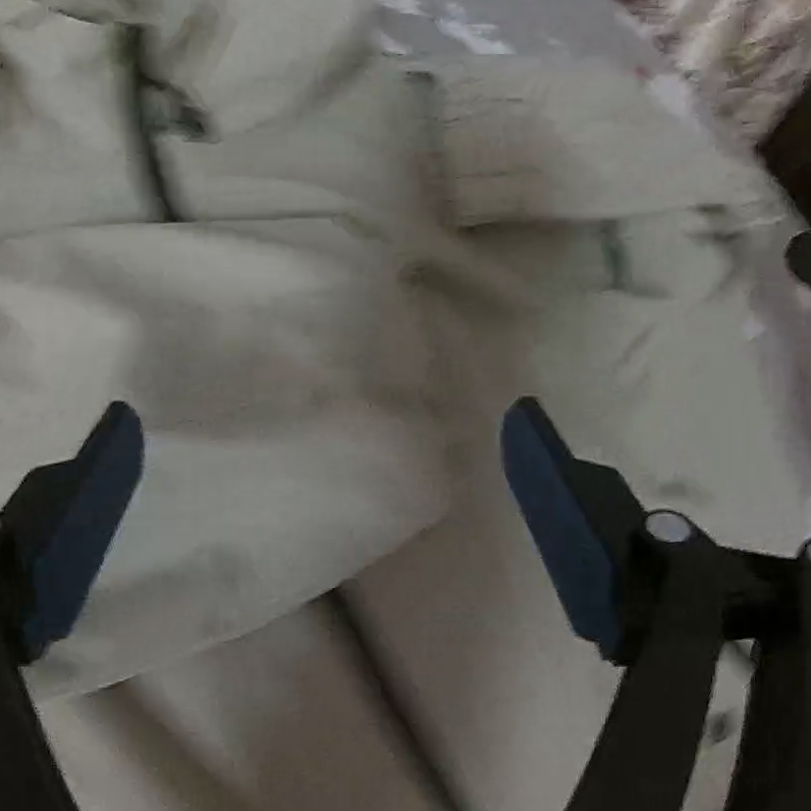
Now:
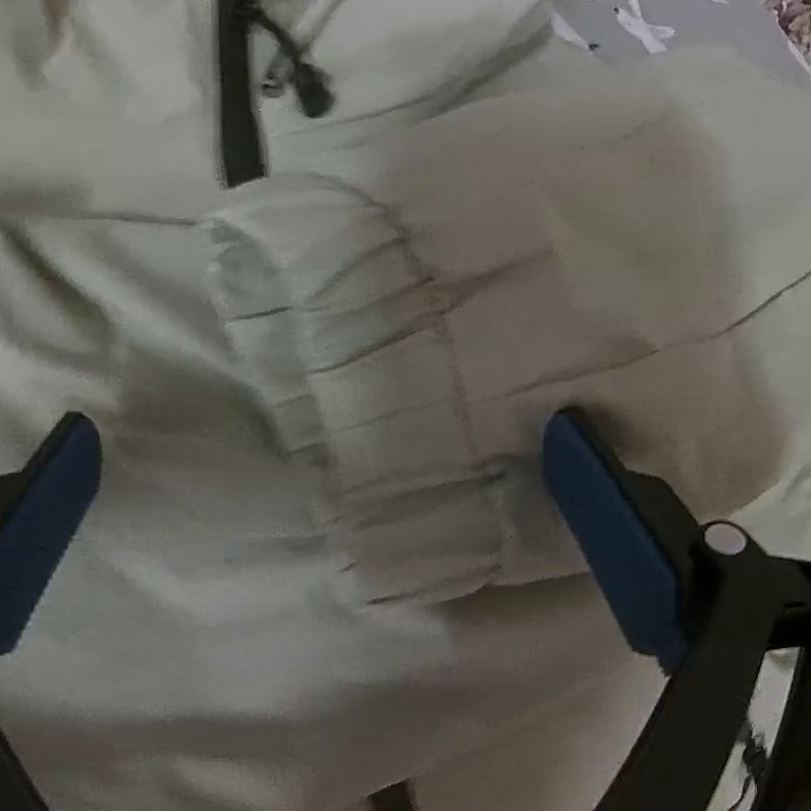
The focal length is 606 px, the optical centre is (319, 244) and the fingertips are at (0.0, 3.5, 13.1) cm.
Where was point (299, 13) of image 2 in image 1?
[178, 72]
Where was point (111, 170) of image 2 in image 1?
[67, 196]
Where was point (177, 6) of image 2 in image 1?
[96, 81]
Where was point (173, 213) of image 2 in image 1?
[112, 217]
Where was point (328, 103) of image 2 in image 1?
[209, 131]
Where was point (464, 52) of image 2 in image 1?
[304, 80]
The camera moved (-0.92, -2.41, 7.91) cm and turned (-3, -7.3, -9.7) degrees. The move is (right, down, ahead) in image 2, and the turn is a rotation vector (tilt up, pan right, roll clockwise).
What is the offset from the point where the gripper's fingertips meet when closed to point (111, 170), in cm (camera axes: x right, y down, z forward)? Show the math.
Same point in image 1: (67, 196)
Lens distortion: too large to triangulate
Estimated depth ≈ 15.4 cm
Right of the camera ≈ -5.5 cm
Down from the camera ≈ -2.0 cm
Offset = (right, down, depth) - fingertips = (-5.5, -2.0, 15.4) - (0.0, 3.5, 13.1) = (-5.5, -5.5, 2.3) cm
Between the fingers? no
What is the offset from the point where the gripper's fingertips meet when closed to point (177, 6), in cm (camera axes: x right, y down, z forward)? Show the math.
Same point in image 1: (96, 81)
Lens distortion: too large to triangulate
Estimated depth ≈ 15.9 cm
Right of the camera ≈ -4.0 cm
Down from the camera ≈ -6.7 cm
Offset = (right, down, depth) - fingertips = (-4.0, -6.7, 15.9) - (0.0, 3.5, 13.1) = (-4.0, -10.2, 2.8) cm
Between the fingers? no
